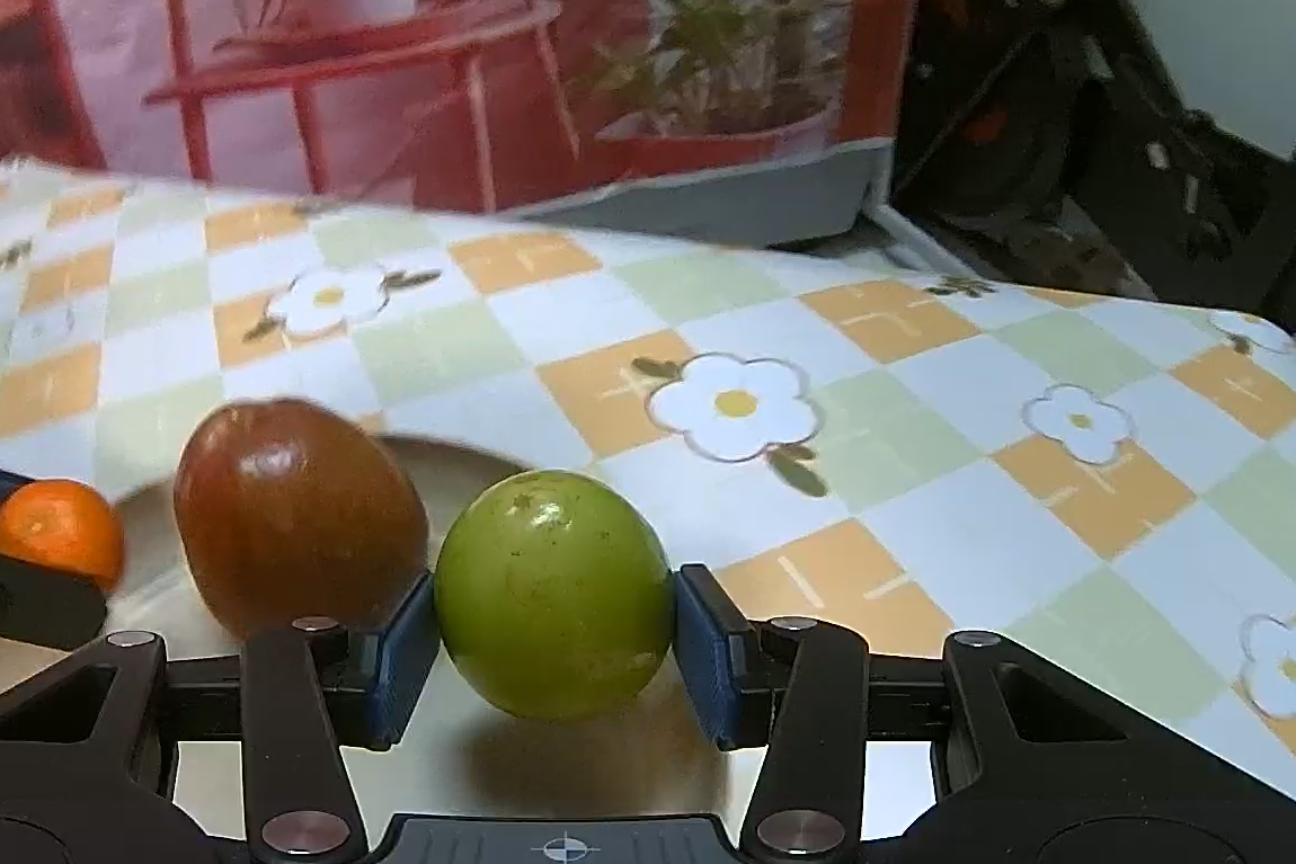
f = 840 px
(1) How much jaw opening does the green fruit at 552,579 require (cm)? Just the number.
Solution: 3.7
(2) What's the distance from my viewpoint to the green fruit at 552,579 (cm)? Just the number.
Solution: 12.0
